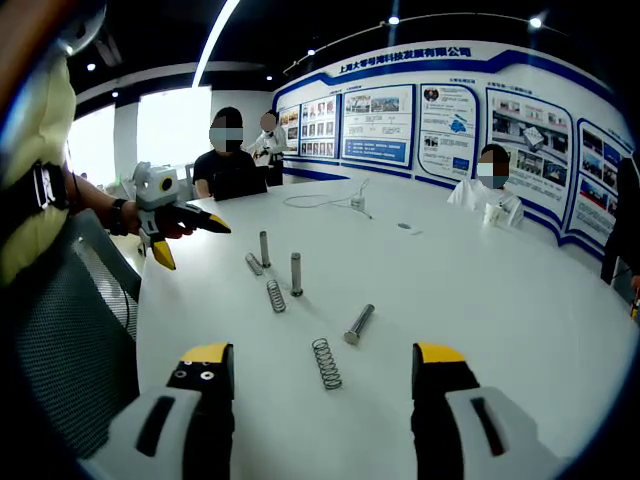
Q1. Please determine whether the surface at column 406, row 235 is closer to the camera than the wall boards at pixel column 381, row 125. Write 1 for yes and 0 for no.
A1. 1

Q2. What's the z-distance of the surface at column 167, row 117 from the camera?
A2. 2.75 m.

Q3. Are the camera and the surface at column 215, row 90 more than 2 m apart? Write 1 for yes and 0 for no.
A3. 1

